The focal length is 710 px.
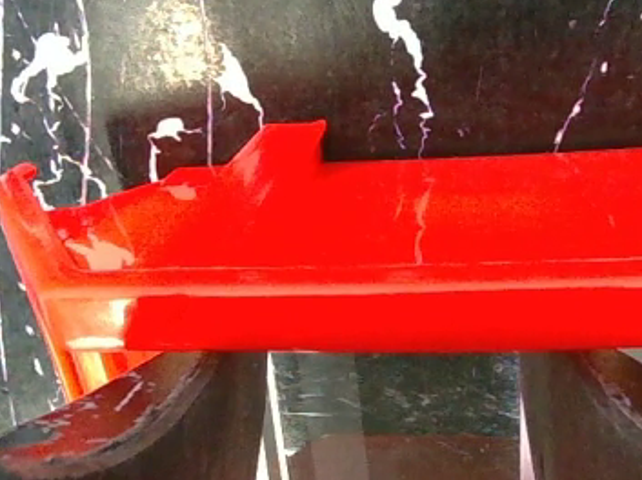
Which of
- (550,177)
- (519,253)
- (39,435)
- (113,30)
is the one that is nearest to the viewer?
(39,435)

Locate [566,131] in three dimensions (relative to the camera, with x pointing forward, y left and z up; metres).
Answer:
(0.151, -0.054, 0.024)

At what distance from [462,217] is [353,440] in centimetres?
9.2

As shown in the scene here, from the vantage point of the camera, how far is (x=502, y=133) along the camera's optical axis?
0.154m

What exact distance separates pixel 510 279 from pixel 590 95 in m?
0.078

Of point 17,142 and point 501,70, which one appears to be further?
point 17,142

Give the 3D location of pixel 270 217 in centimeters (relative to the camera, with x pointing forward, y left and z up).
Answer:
(12.4, 0.8, 0.4)

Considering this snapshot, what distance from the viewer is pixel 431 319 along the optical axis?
9.0 cm

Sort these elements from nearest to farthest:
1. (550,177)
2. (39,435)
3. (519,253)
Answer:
(39,435)
(519,253)
(550,177)

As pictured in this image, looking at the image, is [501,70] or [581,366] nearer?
[581,366]

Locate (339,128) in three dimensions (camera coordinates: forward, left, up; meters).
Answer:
(0.161, -0.004, 0.025)

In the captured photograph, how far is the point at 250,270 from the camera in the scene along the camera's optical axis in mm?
99

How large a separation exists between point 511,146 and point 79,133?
101 millimetres

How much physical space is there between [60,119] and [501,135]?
0.102 metres

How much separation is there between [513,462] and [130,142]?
12.6 cm

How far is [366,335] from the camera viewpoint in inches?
3.66

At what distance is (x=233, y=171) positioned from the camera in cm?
14.2

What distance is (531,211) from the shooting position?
0.121m

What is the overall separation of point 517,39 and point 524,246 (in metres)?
0.058

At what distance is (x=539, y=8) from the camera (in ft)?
0.463

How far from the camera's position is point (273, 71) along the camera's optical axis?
158 mm

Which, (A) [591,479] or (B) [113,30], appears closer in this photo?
(A) [591,479]

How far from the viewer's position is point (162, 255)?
0.365 feet
